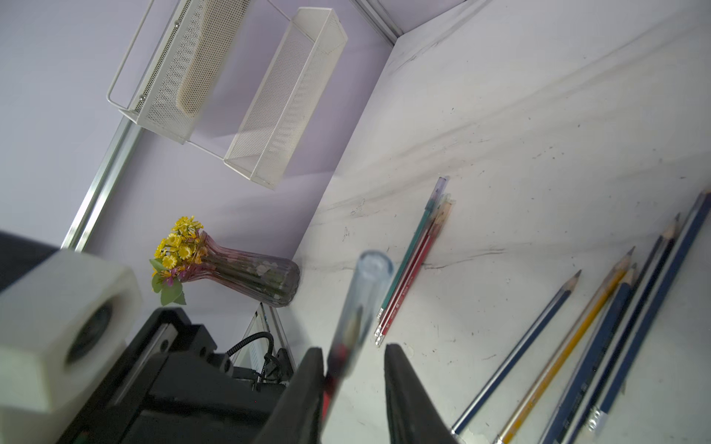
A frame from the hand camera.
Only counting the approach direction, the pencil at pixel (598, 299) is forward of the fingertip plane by 78 mm.
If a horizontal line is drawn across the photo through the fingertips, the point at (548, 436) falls below it.
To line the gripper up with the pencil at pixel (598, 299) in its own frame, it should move 182 mm right and 46 mm down.
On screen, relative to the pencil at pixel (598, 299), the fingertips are lower.
